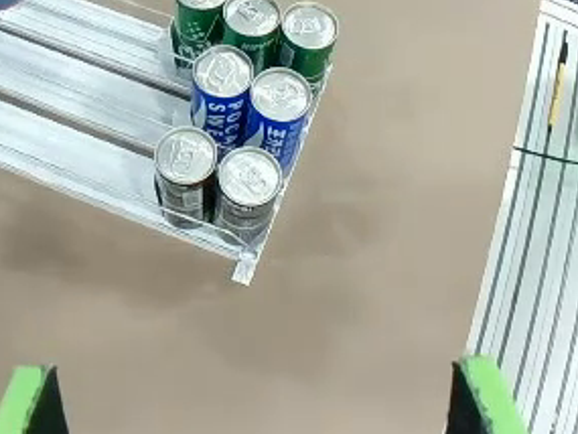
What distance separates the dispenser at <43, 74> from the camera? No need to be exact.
29 inches

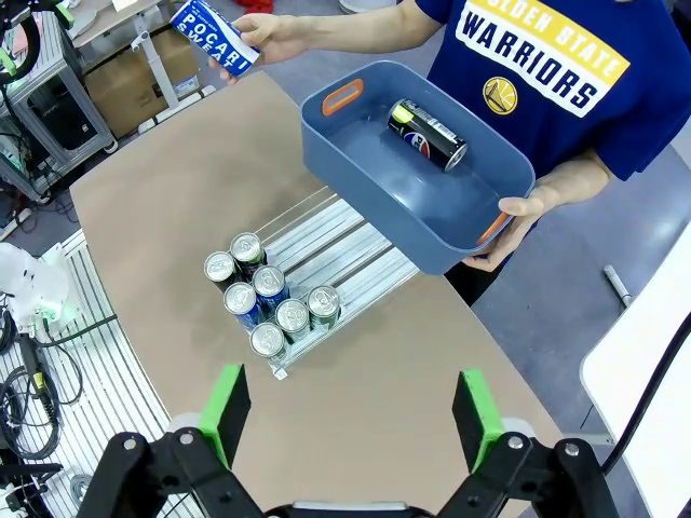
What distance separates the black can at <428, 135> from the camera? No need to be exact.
20 inches

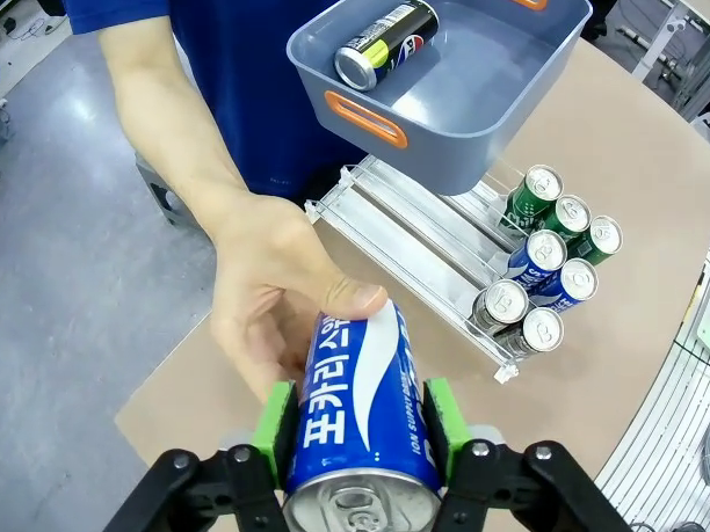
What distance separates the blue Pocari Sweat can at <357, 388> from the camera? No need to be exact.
5 inches

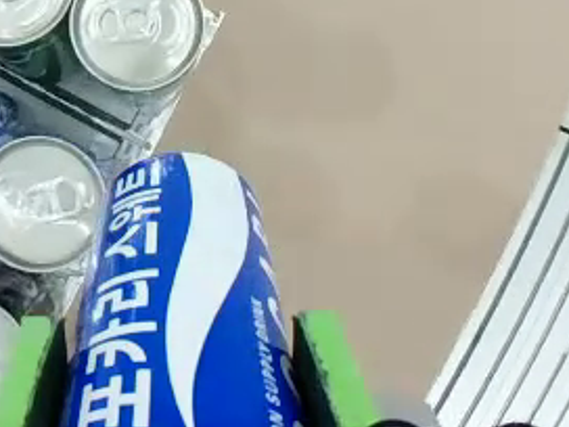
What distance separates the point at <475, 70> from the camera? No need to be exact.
18 inches

